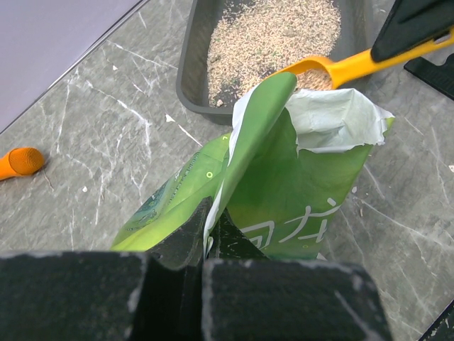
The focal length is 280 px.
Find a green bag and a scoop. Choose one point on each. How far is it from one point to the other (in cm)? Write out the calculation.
Green bag: pixel (287, 166), depth ≈ 15.8 cm
Scoop: pixel (358, 65), depth ≈ 27.8 cm
Difference across the image ≈ 14.4 cm
Depth difference = 27.8 - 15.8 = 12.0 cm
Straight-line distance = √(difference across the image² + depth difference²) = √(14.4² + 12.0²) = 18.7 cm
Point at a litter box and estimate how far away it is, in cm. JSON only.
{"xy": [355, 39], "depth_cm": 40.9}
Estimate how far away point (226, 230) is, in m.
0.100
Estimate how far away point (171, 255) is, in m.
0.077
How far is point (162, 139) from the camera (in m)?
0.441
